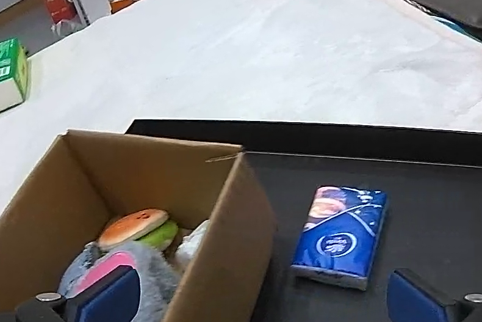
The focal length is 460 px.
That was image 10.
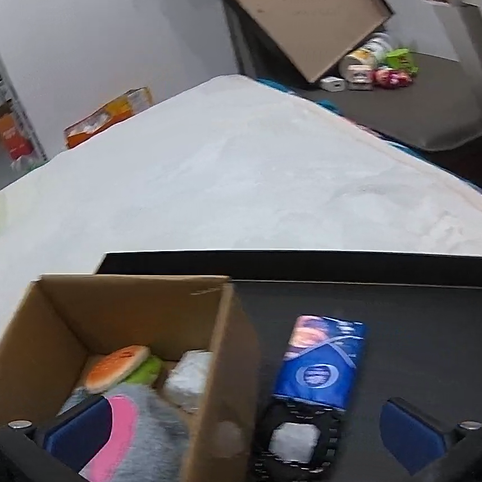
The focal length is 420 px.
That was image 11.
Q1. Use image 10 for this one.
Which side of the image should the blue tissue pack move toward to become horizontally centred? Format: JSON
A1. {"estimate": "left"}

